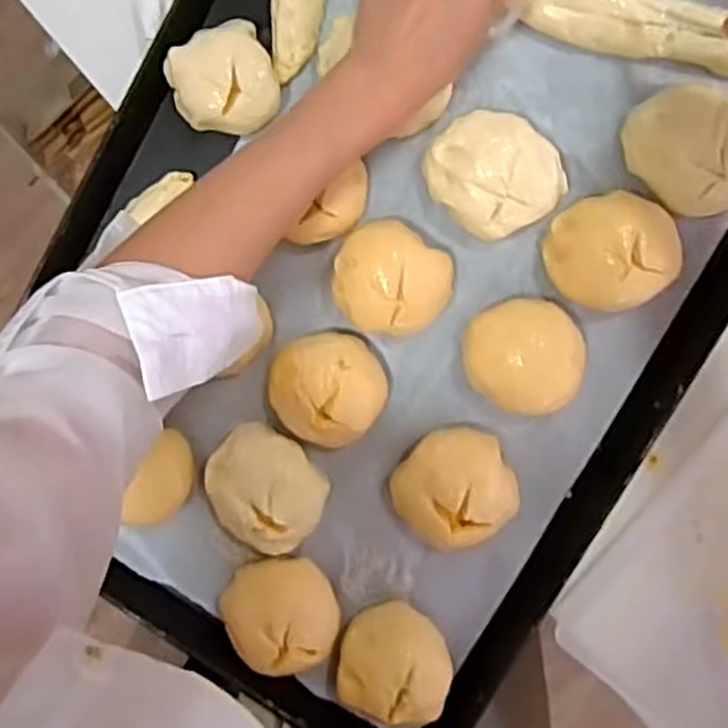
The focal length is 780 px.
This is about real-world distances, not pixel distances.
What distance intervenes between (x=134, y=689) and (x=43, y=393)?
11.7cm

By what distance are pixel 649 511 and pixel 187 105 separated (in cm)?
39.8

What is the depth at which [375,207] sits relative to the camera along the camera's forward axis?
1.698 feet

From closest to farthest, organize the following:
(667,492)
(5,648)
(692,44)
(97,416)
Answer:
(5,648) → (97,416) → (692,44) → (667,492)

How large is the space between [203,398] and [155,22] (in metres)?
0.262

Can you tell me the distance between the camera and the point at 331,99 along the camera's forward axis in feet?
1.276

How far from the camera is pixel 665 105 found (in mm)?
462

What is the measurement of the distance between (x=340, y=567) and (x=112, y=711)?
12.99 inches

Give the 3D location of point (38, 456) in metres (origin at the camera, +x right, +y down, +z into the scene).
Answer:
(-0.125, 0.034, 0.299)

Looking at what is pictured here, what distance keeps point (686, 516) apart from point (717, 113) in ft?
0.830

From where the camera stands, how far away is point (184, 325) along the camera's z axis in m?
0.352

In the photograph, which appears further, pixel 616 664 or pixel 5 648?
pixel 616 664

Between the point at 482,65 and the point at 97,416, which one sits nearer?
the point at 97,416

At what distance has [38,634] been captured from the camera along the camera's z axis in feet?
0.872

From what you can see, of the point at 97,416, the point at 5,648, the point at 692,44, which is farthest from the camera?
the point at 692,44

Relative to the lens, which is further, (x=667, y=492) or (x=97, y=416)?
(x=667, y=492)

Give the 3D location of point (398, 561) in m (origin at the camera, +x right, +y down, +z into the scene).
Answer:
(0.020, 0.128, 0.562)

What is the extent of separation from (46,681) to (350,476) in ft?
1.066

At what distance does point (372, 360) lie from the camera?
52.1 cm

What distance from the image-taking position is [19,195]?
57.65 inches

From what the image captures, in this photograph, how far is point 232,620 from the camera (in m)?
0.557

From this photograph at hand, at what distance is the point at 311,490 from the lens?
535 millimetres

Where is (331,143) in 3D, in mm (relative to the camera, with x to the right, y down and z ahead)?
(-17, -114, 391)
